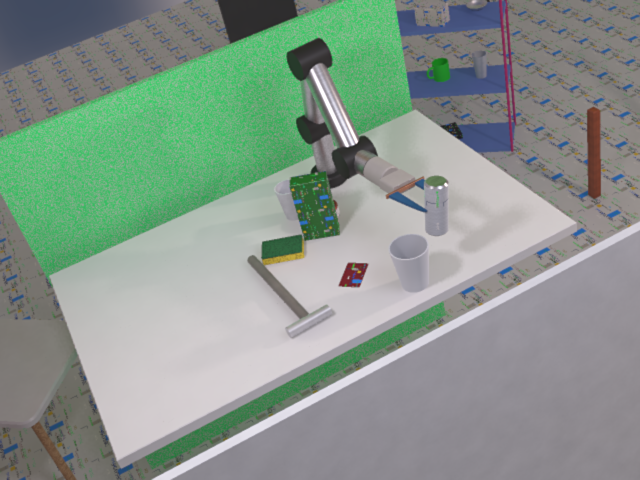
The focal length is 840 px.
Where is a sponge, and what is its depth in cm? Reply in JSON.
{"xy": [282, 249], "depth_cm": 210.7}
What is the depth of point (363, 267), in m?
2.028
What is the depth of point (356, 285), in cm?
198.2
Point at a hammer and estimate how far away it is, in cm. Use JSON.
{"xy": [290, 301], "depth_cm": 195.1}
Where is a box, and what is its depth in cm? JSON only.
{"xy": [314, 205], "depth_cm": 208.7}
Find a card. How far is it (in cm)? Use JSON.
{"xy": [353, 275], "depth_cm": 201.2}
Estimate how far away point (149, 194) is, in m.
2.341
